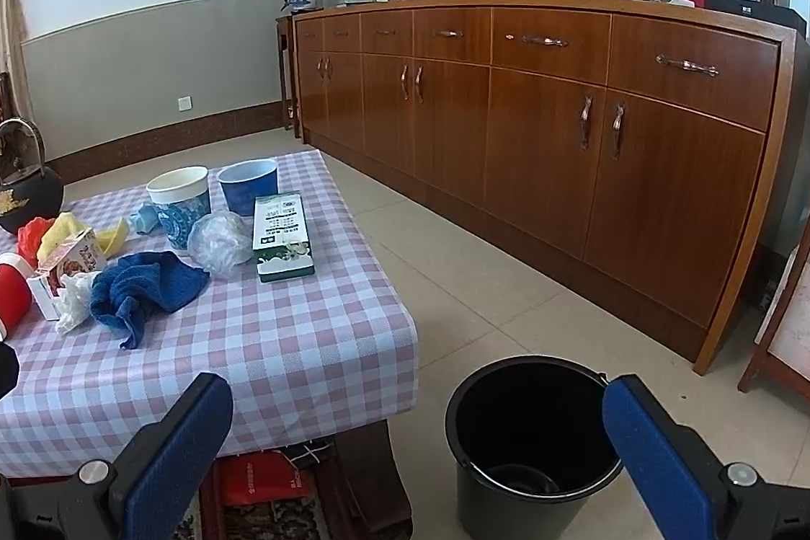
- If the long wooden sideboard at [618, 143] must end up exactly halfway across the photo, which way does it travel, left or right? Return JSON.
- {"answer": "left"}
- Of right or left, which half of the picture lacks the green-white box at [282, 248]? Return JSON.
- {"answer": "right"}
